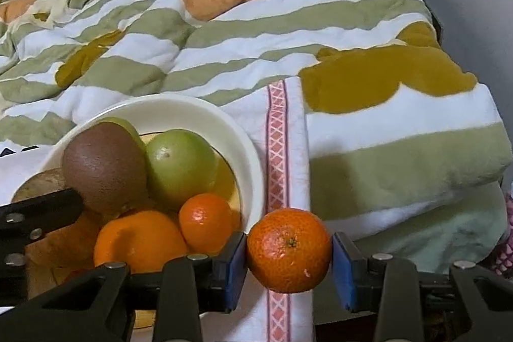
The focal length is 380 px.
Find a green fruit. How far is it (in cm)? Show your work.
Location: (181, 162)
Edge pixels: (160, 133), (196, 194)
Apparent span = sqrt((196 - 160)^2 + (194 - 133)^2) = 71 px
Physical span ≈ 4.6 cm
Distance = focal length * physical span / apparent span = 380 * 4.6 / 71 = 24.6 cm
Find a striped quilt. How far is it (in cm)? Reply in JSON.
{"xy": [223, 14], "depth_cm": 74.1}
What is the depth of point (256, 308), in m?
0.214
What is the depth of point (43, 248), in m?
0.197
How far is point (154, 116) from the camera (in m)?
0.294
